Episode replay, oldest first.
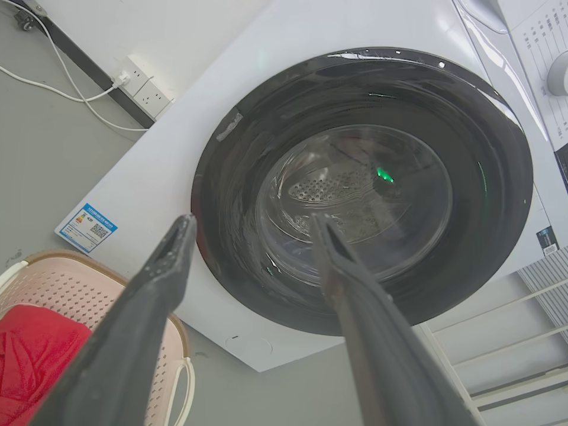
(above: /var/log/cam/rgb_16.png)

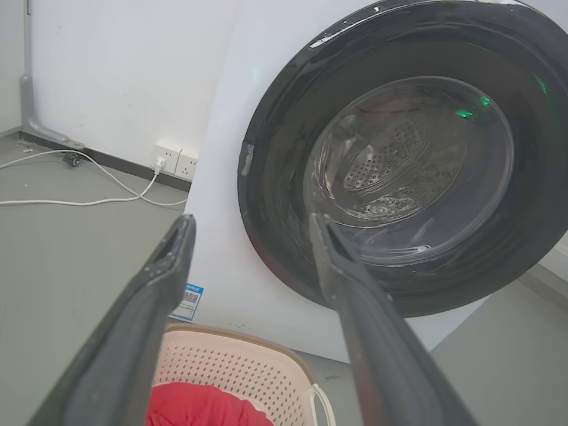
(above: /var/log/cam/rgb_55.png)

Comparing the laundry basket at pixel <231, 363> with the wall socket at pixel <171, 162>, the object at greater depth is the wall socket.
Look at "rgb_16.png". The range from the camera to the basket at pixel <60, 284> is 446mm.
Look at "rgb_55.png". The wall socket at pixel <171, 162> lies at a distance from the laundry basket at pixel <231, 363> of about 835mm.
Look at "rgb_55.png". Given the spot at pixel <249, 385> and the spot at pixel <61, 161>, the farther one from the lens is the spot at pixel <61, 161>.
